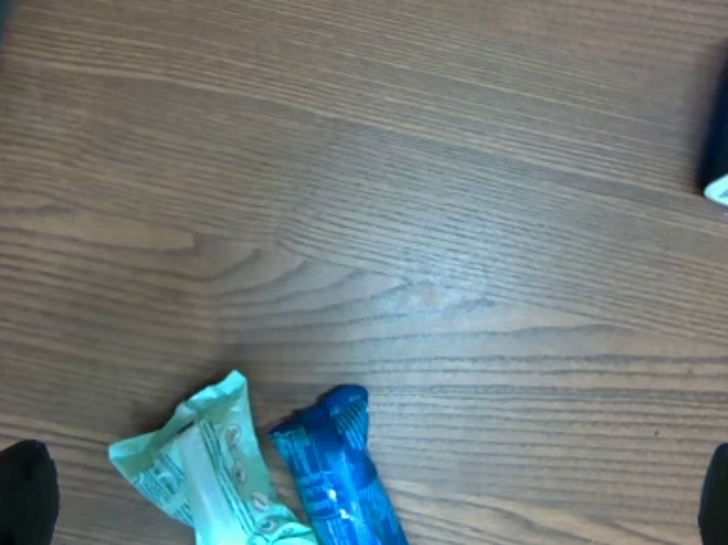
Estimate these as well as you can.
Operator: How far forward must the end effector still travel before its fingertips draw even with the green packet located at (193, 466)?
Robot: approx. 0.163 m
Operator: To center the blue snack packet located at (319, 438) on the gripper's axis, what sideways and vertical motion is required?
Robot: left by 0.027 m, down by 0.160 m
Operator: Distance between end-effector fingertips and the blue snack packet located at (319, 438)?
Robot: approx. 0.247 m
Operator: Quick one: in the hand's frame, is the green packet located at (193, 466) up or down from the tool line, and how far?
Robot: down by 0.159 m
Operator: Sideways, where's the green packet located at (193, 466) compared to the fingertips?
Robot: left by 0.090 m
